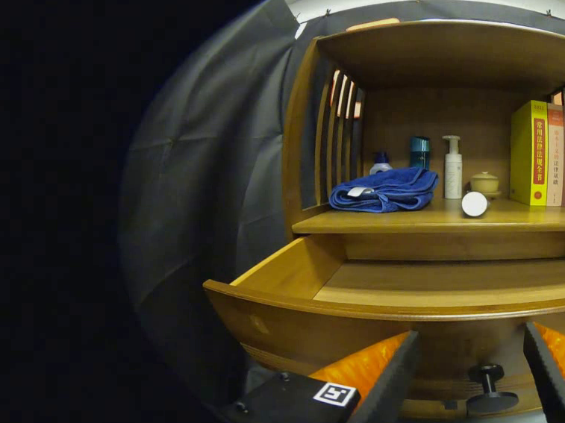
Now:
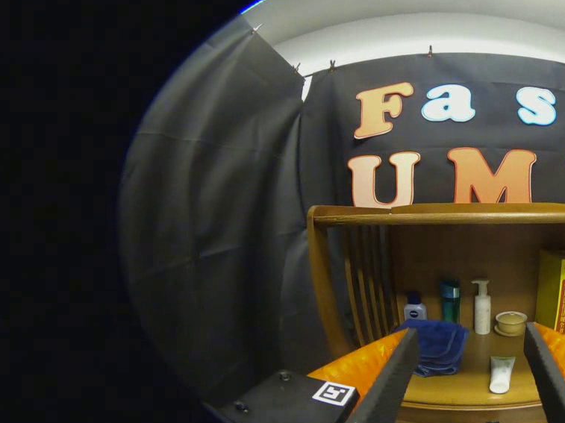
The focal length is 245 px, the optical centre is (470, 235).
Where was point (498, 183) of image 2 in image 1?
hidden
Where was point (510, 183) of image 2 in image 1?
hidden
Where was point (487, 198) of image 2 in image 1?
hidden
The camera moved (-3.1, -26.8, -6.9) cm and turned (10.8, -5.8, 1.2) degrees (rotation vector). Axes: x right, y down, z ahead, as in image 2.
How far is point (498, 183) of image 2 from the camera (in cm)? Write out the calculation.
In image 1: hidden, so can't triangulate
Depth by eye ≈ 106.8 cm
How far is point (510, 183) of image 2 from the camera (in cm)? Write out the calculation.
In image 1: hidden, so can't triangulate
Depth by eye ≈ 107.0 cm
